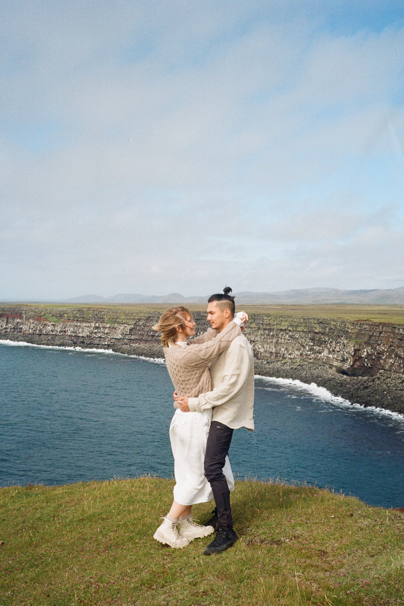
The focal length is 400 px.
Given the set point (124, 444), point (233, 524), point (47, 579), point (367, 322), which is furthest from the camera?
point (367, 322)

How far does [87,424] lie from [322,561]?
3698 centimetres

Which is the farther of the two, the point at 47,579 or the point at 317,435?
the point at 317,435

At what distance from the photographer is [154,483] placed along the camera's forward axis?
1327 cm

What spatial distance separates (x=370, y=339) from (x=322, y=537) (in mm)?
56936

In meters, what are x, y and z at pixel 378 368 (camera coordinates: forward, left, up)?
(56.38, -24.95, -9.22)

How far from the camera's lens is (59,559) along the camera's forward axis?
762cm

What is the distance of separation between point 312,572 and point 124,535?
13.3 feet

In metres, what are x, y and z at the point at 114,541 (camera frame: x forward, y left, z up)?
(8.10, 1.77, -4.83)

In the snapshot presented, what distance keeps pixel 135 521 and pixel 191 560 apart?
8.92 ft

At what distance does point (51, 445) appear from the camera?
109 feet

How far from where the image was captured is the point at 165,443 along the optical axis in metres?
34.9

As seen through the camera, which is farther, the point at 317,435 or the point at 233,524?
the point at 317,435

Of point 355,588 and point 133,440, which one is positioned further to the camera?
point 133,440

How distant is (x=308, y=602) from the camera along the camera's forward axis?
17.3 feet

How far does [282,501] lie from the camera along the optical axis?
9.69 meters

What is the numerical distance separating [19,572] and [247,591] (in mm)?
4326

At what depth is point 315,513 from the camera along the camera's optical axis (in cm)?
852

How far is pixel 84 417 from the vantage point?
42.5 meters

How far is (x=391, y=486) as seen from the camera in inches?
1057

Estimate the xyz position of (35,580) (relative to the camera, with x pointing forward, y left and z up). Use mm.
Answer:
(6910, 2872, -4796)

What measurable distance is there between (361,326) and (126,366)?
42.5 m

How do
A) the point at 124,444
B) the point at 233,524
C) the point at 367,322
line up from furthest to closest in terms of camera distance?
the point at 367,322, the point at 124,444, the point at 233,524
